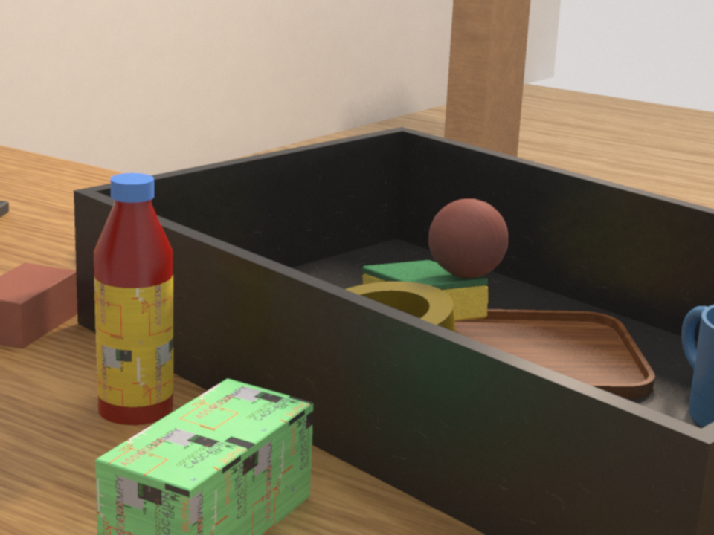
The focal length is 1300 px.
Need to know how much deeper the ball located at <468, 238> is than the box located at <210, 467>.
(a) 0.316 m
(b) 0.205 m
(a) 0.316 m
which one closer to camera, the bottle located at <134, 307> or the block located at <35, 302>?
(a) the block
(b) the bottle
(b) the bottle
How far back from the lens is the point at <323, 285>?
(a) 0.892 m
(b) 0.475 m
(a) 0.892 m
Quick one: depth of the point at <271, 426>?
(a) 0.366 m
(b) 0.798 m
(b) 0.798 m
